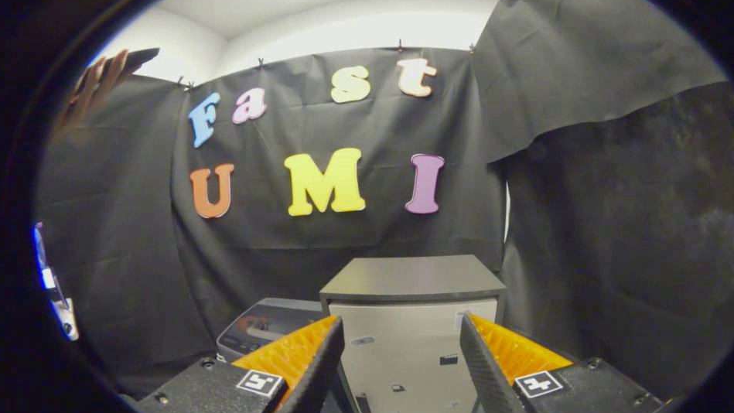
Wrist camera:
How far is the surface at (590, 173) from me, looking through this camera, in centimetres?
40.6 cm
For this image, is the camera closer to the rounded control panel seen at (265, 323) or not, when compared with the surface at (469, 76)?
Yep
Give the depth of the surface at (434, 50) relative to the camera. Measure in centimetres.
96.9 cm
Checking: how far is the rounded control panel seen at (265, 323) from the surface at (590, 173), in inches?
44.5 in
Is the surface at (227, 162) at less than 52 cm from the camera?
Nope
